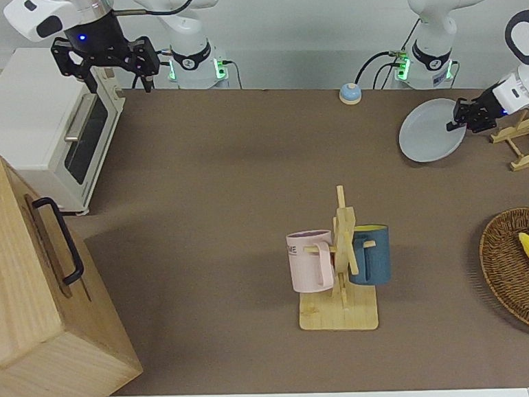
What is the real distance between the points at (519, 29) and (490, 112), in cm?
18.8
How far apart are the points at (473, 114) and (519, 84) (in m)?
0.136
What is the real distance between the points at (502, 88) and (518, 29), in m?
0.120
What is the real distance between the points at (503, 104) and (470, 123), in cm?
15.2
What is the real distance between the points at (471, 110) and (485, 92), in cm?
5.3
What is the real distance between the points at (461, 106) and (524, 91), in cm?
14.2
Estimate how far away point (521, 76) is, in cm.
89.0
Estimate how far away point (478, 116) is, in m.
1.001
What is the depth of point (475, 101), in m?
0.989
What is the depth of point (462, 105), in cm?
99.1
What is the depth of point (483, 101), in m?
0.968
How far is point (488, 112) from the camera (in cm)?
96.8
